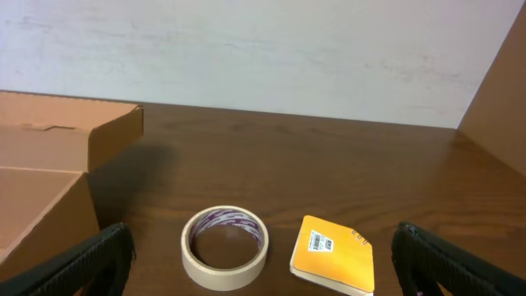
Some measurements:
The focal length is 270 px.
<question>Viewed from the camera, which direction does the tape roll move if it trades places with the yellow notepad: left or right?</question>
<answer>Right</answer>
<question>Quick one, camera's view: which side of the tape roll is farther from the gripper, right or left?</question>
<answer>Left</answer>
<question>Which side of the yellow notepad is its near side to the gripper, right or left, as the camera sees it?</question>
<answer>Left</answer>
